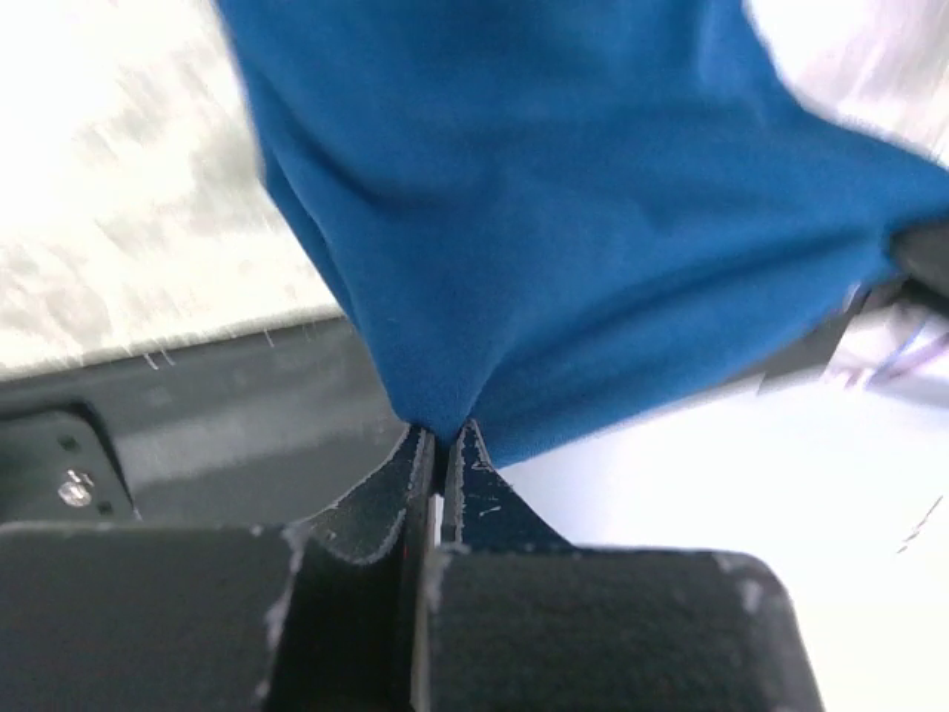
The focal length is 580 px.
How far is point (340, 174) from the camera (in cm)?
19.8
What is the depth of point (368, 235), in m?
0.197
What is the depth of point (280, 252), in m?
0.234
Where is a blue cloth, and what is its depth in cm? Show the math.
Location: (571, 208)
Opposite edges: (294, 232), (891, 232)
Span in pixels = 891 - 294 = 597 px
Physical span ~ 22.2 cm
Depth = focal length * physical span / span in pixels = 580 * 22.2 / 597 = 21.6 cm
